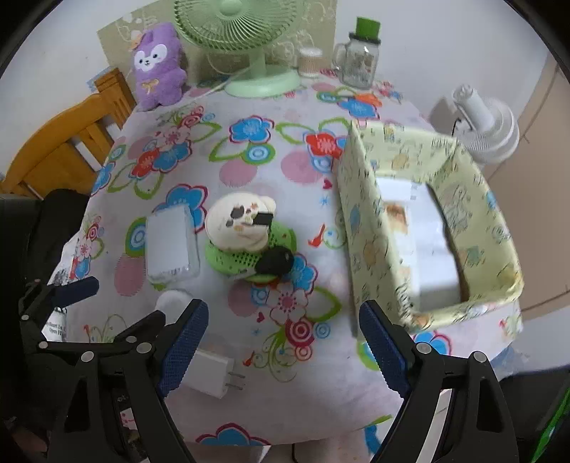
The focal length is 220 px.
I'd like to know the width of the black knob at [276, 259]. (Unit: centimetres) 3.6 cm
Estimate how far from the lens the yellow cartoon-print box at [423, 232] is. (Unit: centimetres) 23.7 cm
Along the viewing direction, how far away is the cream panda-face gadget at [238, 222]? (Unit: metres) 0.236 m
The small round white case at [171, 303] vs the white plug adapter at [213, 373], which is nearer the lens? the white plug adapter
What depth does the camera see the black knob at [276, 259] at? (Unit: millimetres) 221 mm
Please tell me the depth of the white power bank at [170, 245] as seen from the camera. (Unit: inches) 8.4 in
